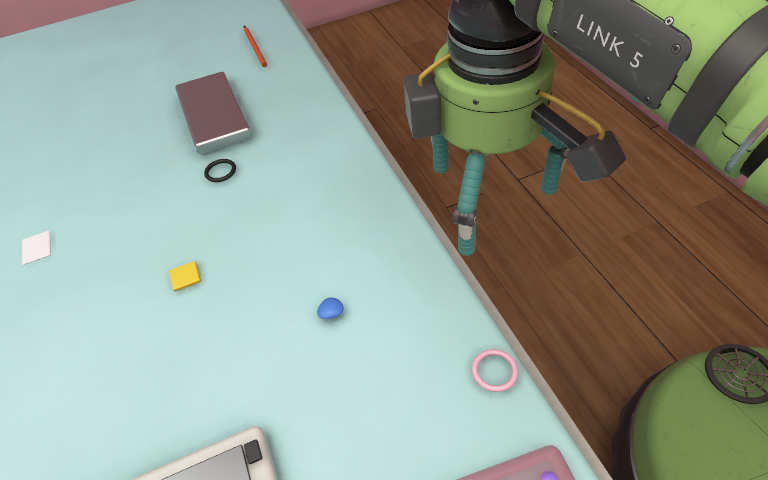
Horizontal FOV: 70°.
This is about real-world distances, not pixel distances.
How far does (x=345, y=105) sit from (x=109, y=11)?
2.639 feet

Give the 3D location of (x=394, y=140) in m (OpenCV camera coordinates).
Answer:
(0.041, -0.384, 2.136)

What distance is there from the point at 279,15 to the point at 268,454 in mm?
1061

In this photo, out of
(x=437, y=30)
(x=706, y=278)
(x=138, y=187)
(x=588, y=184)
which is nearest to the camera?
(x=138, y=187)

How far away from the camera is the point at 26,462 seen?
679 millimetres

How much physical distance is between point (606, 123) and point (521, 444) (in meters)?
1.732

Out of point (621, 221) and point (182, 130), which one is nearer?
point (182, 130)

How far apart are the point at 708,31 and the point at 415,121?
0.649ft

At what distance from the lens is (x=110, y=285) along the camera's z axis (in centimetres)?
84.7

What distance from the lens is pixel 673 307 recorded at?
1.557m

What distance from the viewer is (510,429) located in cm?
64.7

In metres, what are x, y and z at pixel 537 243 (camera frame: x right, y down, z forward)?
(0.485, 0.011, 1.749)

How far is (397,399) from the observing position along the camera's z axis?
2.245 ft

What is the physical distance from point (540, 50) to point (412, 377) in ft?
1.492

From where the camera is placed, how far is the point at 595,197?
184.9 centimetres

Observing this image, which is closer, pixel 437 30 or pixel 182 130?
pixel 182 130

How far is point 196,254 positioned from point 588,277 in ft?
3.927

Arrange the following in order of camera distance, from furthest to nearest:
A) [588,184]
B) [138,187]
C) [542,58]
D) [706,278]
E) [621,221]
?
[588,184]
[621,221]
[706,278]
[138,187]
[542,58]

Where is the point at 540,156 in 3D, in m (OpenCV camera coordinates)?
(0.566, -0.302, 2.000)

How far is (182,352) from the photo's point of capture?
75.8 cm

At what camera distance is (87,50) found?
1319 mm

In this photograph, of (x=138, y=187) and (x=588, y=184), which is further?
(x=588, y=184)

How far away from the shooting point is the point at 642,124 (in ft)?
6.747
